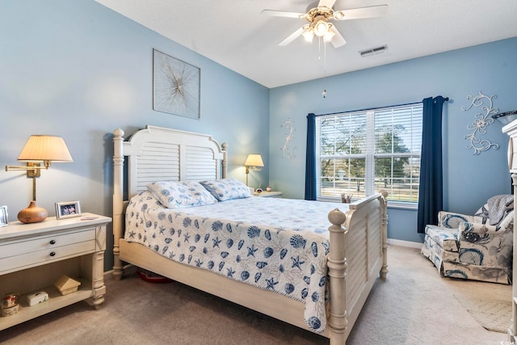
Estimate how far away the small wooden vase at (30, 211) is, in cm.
180.6
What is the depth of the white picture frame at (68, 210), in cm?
203.5
